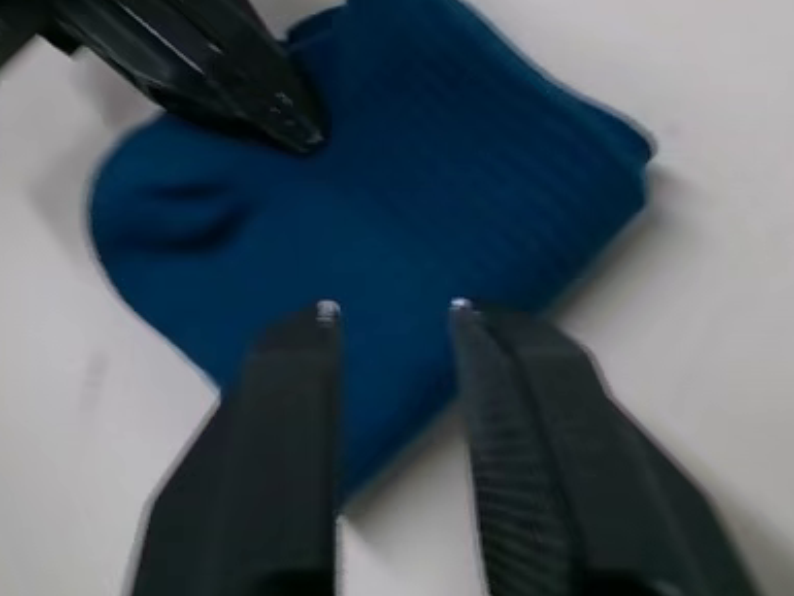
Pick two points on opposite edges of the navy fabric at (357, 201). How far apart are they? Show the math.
True size ≈ 8.7 cm
Edge pixels: (196, 361), (511, 50)
Size in the image = √((511 − 196)² + (361 − 50)²) = 443 px
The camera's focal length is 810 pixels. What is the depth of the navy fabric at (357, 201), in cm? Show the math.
Depth = focal length × true size ÷ size in the image = 810 × 8.7 ÷ 443 = 15.9 cm
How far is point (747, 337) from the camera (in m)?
0.124
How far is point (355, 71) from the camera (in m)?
0.176
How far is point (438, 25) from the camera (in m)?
0.165
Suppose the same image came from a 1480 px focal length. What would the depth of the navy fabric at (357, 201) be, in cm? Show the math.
Depth = focal length × true size ÷ size in the image = 1480 × 8.7 ÷ 443 = 29.1 cm
